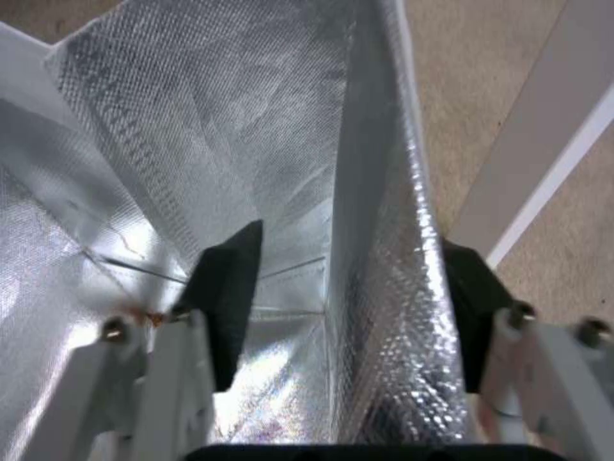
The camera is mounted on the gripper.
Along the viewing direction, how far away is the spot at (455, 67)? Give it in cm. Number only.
48.1
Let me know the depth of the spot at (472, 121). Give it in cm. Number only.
43.6
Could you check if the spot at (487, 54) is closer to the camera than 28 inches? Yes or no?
Yes.
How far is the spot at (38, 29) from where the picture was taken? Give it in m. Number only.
0.531
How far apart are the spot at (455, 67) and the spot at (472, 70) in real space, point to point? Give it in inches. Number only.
1.1
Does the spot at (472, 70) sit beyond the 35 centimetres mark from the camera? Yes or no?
Yes.
